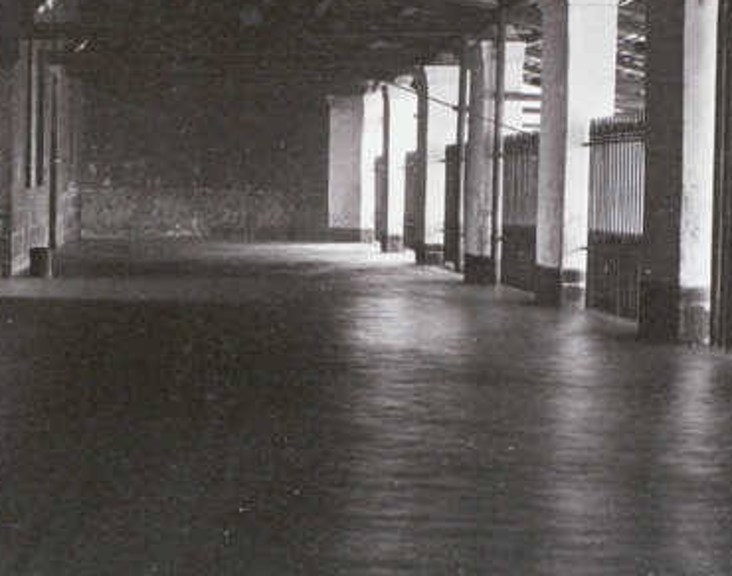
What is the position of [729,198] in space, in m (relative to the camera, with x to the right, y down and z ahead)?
(2.85, -0.70, 10.52)

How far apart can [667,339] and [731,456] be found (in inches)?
202

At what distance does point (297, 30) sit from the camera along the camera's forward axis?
19.9 metres

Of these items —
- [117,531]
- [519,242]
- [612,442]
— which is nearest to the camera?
[117,531]

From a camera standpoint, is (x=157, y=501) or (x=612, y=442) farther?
(x=612, y=442)

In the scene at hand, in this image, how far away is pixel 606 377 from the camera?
8.96 m

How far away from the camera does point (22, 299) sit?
14.5 metres

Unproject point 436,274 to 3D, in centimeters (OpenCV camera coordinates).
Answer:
(107, -21, 2045)

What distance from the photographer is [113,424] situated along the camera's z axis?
6876 mm

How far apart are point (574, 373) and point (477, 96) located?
1050cm

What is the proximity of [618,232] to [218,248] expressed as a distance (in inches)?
589

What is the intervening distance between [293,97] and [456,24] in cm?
1375

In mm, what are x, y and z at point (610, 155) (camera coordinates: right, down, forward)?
(2508, -1360, 13755)

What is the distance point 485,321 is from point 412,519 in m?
8.10

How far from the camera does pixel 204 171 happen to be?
32.5 meters

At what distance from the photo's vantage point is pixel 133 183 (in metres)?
32.3

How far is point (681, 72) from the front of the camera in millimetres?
11018

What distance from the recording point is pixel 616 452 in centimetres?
625

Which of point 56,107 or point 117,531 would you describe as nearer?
point 117,531

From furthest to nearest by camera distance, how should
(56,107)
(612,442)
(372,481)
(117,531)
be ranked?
(56,107) > (612,442) > (372,481) > (117,531)

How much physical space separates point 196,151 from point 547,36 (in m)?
18.4

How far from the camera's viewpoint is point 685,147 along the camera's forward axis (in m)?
11.0

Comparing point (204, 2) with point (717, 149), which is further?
point (204, 2)
